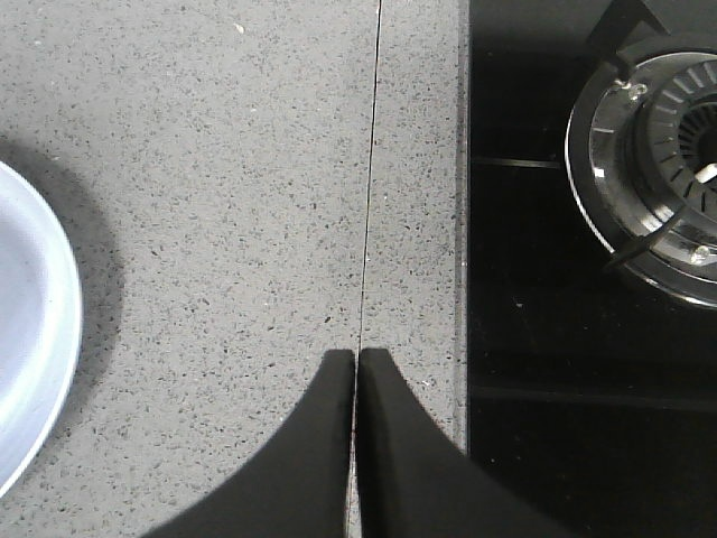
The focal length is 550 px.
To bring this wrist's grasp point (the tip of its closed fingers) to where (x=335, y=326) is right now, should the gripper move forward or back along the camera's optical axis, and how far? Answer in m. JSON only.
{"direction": "forward", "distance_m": 0.190}

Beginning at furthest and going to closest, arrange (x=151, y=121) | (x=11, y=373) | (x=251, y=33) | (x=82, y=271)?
(x=251, y=33) → (x=151, y=121) → (x=82, y=271) → (x=11, y=373)

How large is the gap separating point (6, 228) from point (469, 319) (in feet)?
0.861

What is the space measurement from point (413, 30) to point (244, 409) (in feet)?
0.868

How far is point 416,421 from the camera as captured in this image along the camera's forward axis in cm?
8.6

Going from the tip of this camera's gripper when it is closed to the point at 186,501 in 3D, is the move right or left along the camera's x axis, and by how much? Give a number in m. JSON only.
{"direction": "left", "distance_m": 0.087}

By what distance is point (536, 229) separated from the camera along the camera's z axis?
332 millimetres

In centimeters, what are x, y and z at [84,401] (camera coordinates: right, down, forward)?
(-14.4, 7.8, 29.2)

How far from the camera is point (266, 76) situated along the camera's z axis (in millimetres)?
359

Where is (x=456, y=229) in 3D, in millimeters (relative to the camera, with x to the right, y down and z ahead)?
(57, -13, 332)

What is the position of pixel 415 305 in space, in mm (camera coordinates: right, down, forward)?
(31, 31, 317)

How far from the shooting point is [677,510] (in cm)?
28.5

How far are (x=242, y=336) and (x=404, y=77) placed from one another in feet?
0.638

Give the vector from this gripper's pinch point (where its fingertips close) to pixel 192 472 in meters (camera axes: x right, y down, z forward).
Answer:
(-0.085, 0.082, 0.163)

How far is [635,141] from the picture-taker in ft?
1.056

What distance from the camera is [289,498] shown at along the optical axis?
0.065 m

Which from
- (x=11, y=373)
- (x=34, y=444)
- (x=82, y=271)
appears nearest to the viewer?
(x=34, y=444)

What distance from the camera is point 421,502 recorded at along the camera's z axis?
0.065m

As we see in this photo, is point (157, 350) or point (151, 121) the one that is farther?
point (151, 121)

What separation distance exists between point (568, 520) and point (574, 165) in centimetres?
19.7

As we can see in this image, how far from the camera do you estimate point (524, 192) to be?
1.114 feet

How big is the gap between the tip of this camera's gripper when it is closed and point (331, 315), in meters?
0.193

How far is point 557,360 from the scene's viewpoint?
12.14 inches

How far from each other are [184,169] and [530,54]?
0.776 feet

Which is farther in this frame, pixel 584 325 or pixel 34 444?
pixel 584 325

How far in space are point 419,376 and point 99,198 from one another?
0.212 meters
